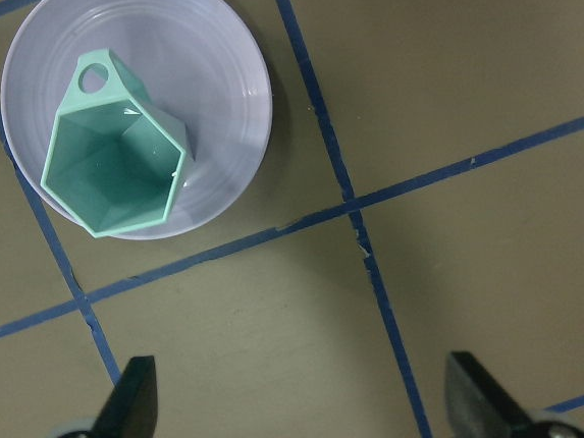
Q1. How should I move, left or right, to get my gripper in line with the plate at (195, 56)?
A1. Left.

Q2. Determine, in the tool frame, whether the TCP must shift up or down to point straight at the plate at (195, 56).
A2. The gripper should go up.

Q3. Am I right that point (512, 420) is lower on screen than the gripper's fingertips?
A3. Yes.

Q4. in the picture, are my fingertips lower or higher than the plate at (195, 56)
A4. The fingertips are lower in the picture.

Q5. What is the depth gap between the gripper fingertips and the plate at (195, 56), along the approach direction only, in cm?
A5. 22.1 cm from the fingertips.

